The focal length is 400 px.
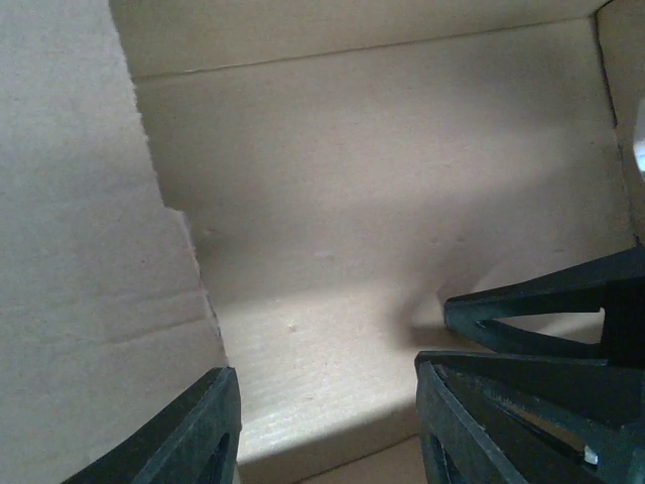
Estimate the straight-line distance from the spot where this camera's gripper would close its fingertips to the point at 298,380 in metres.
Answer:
0.08

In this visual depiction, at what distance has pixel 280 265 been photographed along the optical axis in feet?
0.55

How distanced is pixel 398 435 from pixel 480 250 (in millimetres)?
95

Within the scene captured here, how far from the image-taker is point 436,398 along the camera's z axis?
7.9cm

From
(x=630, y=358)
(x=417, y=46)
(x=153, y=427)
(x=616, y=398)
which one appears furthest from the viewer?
(x=417, y=46)

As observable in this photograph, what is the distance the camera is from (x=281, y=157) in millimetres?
168

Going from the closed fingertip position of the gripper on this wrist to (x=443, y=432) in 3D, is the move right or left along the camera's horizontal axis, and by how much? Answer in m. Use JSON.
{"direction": "right", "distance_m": 0.022}

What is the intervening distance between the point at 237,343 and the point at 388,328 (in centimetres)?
6.7

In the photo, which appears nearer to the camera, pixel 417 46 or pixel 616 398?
pixel 616 398

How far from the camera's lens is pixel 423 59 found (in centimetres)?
18.3

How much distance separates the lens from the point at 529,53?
198 millimetres

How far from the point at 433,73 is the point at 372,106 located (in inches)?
1.41

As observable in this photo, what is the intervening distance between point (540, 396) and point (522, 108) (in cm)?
14.5

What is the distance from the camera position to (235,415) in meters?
0.09

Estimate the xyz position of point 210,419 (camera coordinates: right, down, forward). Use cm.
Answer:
(-2.2, 3.2, 7.2)

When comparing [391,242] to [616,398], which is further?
[391,242]

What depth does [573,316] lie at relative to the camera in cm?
20.4

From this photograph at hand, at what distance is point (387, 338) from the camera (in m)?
0.18

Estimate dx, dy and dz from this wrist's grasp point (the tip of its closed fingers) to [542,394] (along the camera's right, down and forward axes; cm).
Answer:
(6.1, 0.8, 1.6)

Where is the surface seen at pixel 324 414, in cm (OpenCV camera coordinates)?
(-0.1, 7.4, 17.2)

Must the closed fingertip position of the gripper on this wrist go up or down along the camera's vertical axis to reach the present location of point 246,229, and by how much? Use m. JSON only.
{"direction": "up", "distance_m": 0.041}

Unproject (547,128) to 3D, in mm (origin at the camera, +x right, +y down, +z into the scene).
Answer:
(113, -60, 200)

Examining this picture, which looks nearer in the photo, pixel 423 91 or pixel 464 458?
pixel 464 458

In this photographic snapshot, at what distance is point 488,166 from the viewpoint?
192mm

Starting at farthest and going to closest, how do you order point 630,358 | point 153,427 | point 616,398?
point 630,358
point 616,398
point 153,427

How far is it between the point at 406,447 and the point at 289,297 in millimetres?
88

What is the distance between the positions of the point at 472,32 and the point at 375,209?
0.328ft
